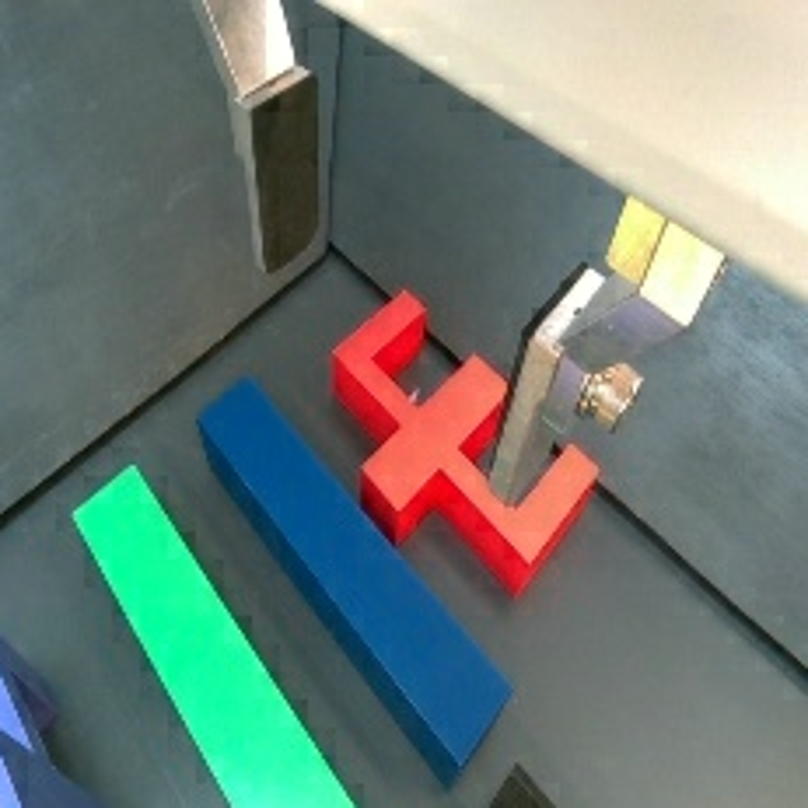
Question: Quick check: width of the blue bar? Report lengths in inches. Just the number.
Answer: 1.9

Question: Estimate depth: the blue bar. Report lengths in inches. Just the number.
Answer: 10.6

